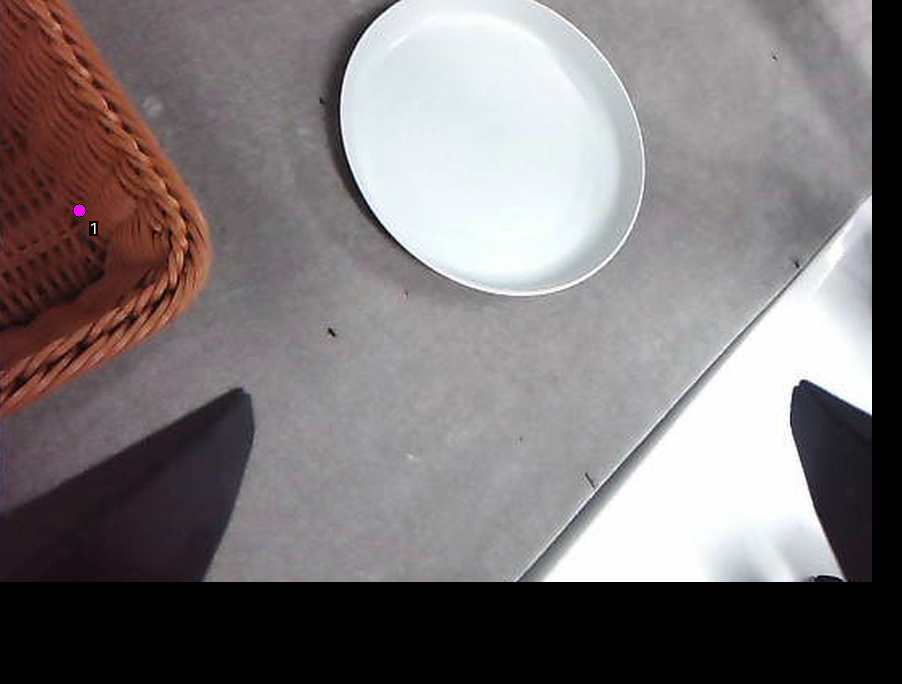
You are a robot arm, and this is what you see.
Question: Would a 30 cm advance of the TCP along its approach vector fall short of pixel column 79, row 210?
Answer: no

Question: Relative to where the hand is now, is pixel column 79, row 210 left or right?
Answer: left

